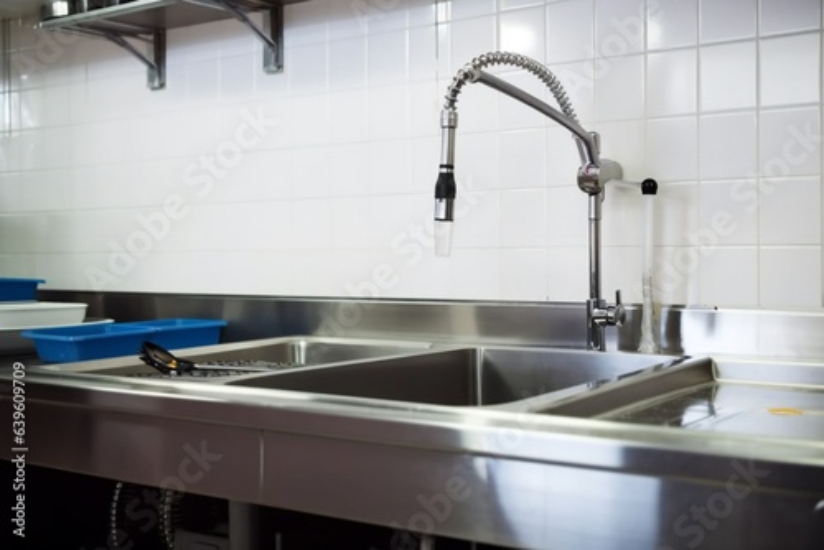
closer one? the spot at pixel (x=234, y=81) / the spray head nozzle spray head nozzle
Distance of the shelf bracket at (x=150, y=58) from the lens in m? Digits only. 3.04
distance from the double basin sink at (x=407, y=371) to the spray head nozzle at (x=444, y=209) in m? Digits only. 0.37
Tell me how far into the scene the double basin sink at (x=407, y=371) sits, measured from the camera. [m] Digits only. 2.35
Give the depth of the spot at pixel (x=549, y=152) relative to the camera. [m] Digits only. 2.50
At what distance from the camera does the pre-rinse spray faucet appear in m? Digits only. 2.30
